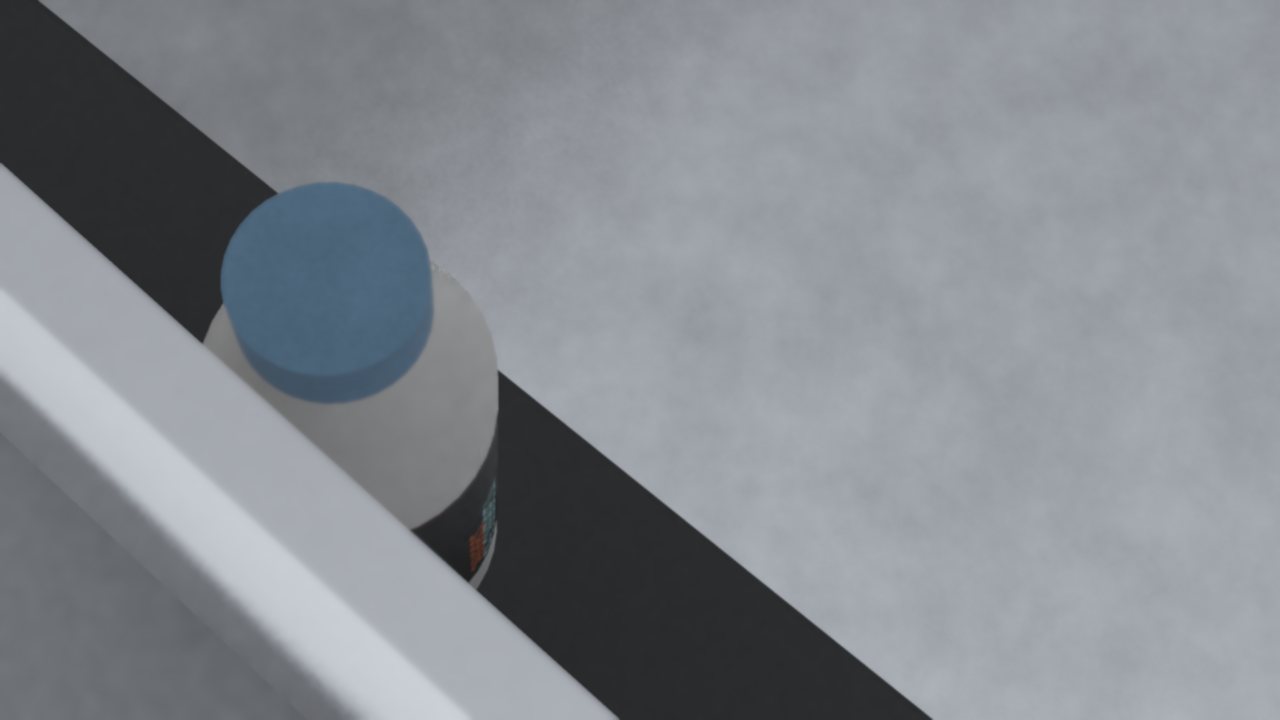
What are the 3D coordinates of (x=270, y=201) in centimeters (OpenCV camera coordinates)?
(-5.4, -2.3, 27.1)

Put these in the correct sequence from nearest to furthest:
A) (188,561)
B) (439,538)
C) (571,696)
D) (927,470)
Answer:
1. (571,696)
2. (188,561)
3. (439,538)
4. (927,470)

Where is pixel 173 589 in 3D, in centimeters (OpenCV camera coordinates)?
(-9.4, 4.6, 37.7)

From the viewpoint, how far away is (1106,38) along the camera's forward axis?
1322 mm

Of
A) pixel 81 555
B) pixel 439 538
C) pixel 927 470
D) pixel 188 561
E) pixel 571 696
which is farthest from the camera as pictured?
pixel 927 470

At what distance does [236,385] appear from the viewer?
0.598 feet

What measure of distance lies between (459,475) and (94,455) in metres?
0.067

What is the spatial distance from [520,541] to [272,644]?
0.119m

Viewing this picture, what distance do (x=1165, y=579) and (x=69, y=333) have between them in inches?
42.96

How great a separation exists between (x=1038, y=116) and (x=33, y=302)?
1.174m

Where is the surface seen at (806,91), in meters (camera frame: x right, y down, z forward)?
(0.115, -0.186, 1.289)

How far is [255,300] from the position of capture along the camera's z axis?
0.266 m

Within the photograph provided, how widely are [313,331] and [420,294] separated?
0.016 meters

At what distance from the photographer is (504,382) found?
0.416m

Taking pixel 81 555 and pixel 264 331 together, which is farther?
pixel 81 555

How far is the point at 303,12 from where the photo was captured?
128.1 cm

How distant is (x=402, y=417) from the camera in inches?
11.31

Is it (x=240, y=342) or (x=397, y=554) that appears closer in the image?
(x=397, y=554)

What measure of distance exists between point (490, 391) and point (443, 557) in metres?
0.051

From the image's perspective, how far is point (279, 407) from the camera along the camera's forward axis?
28.3cm

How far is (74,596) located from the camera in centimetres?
39.0

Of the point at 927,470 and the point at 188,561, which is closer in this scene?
the point at 188,561

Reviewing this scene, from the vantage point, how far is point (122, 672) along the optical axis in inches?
15.19
